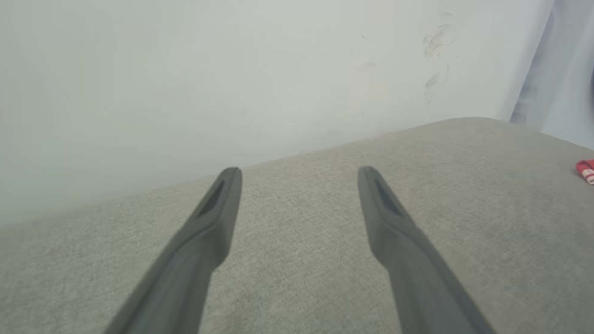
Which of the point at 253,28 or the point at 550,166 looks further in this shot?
the point at 253,28

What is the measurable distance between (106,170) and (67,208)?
65 millimetres

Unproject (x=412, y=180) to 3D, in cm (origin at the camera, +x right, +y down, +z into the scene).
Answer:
(11.4, 1.3, 28.9)

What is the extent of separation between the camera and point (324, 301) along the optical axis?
0.557ft

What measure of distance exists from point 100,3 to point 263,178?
0.844 feet

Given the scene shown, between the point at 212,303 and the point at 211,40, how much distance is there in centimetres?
32.9

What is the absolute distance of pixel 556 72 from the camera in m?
0.727

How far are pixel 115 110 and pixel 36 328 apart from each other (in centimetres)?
27.0

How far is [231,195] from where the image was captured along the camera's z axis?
87 millimetres

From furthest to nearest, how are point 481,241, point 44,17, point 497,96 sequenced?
point 497,96
point 44,17
point 481,241

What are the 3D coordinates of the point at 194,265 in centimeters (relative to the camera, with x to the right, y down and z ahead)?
(-2.3, 2.2, 6.8)

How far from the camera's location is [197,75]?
0.393 m

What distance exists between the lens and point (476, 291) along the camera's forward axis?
176mm

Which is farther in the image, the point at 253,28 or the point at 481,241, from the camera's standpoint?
the point at 253,28

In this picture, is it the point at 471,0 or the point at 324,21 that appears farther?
the point at 471,0

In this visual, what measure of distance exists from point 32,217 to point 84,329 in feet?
0.964

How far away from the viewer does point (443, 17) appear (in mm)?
571

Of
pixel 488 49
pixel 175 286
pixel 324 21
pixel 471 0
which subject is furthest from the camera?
pixel 488 49

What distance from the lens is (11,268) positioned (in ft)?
0.632

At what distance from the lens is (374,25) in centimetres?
50.5

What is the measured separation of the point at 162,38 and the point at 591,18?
934 millimetres

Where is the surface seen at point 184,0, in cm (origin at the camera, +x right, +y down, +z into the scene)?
(-13.5, -20.0, 35.0)

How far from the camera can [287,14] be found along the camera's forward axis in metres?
0.422
